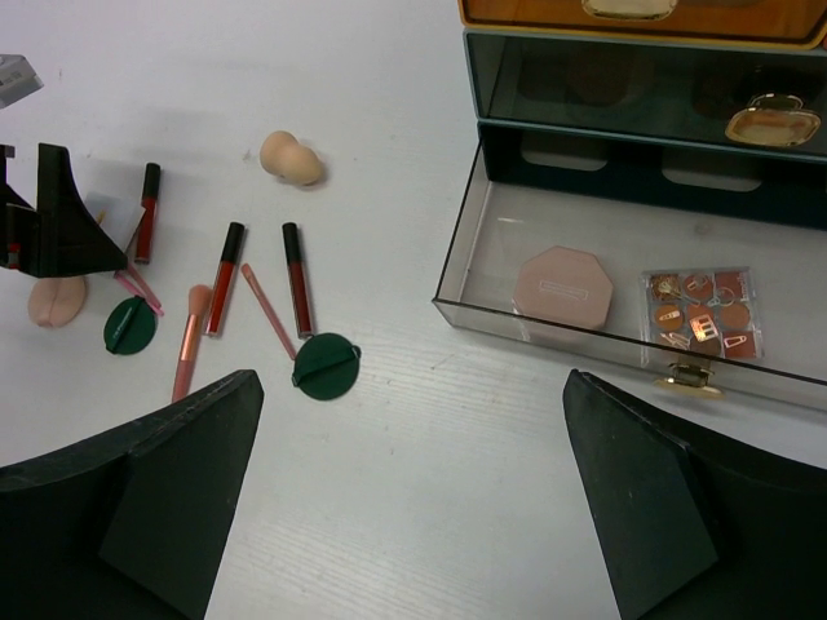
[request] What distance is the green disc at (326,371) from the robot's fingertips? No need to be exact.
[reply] 10 inches, roughly.
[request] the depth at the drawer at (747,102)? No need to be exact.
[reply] It's 10 inches away.
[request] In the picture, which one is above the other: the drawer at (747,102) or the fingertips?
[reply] The drawer at (747,102) appears above the fingertips in the picture.
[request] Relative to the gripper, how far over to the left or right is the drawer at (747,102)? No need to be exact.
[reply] About 7 inches to the right, I think.
